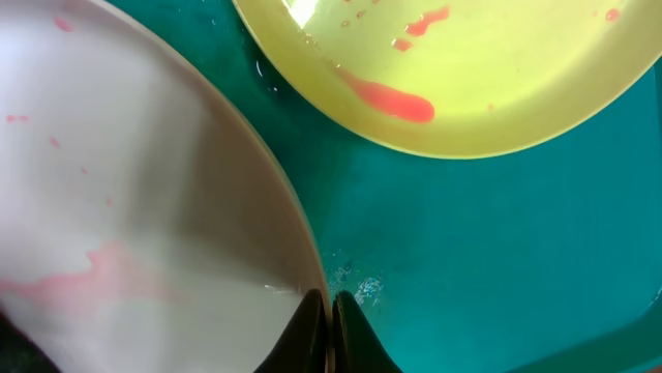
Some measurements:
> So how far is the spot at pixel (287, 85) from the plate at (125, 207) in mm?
Approximately 75 mm.
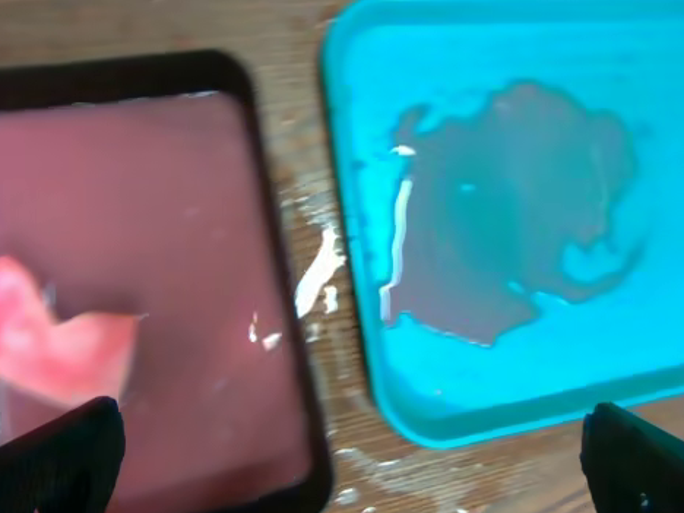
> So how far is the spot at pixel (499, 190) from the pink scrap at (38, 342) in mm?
Approximately 295 mm.
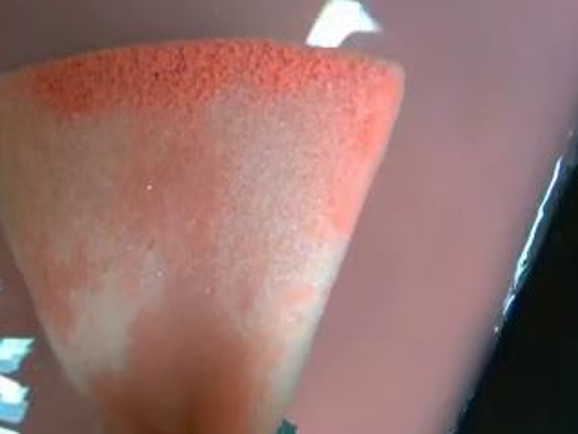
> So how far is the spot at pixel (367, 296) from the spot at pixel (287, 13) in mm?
Approximately 70 mm.
